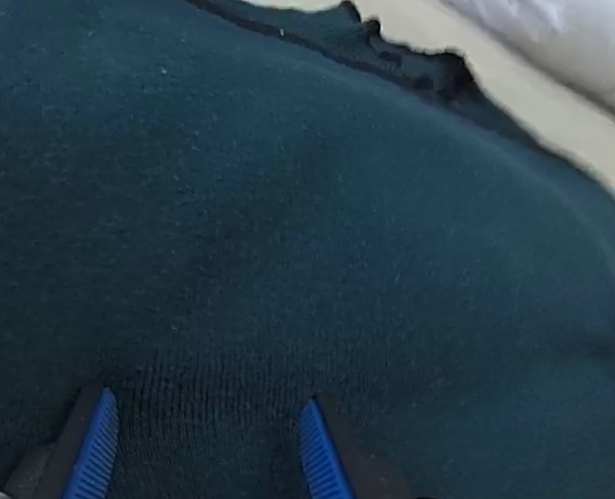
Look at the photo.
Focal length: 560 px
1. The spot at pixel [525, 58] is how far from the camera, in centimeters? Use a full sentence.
In this image, the depth of the spot at pixel [525, 58] is roughly 56.9 cm.
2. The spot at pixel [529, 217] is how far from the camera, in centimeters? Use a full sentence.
In this image, the depth of the spot at pixel [529, 217] is roughly 24.3 cm.
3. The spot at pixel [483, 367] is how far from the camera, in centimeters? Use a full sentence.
In this image, the depth of the spot at pixel [483, 367] is roughly 17.9 cm.
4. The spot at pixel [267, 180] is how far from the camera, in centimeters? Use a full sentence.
In this image, the depth of the spot at pixel [267, 180] is roughly 16.0 cm.
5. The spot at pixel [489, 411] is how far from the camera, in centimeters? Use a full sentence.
In this image, the depth of the spot at pixel [489, 411] is roughly 17.3 cm.
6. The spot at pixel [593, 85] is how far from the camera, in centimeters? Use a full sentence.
In this image, the depth of the spot at pixel [593, 85] is roughly 61.6 cm.
